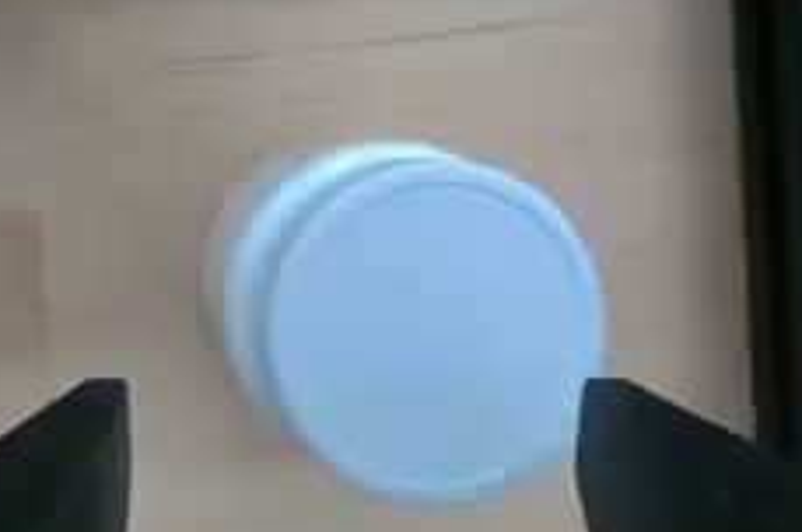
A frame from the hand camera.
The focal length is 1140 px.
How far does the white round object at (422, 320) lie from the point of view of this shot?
11.6 centimetres
